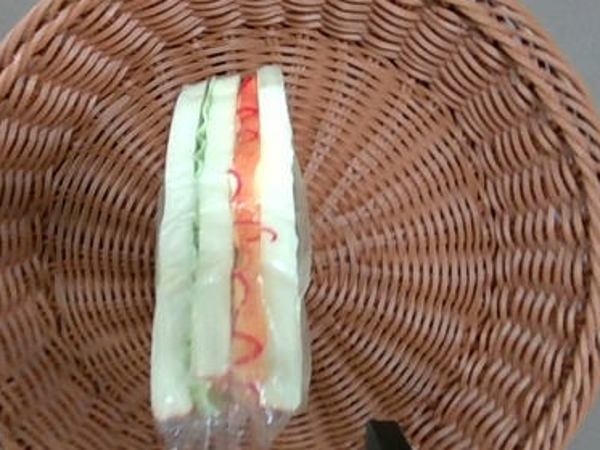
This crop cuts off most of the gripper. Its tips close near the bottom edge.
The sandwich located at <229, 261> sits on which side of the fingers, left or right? right
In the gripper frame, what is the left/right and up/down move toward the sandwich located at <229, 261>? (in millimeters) 11 millimeters right; 33 millimeters up
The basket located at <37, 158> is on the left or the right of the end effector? left
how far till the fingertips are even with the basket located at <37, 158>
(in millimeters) approximately 137 millimeters
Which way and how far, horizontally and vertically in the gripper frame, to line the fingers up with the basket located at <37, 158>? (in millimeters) 77 millimeters left; 64 millimeters up
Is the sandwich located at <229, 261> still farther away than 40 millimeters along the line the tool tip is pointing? yes
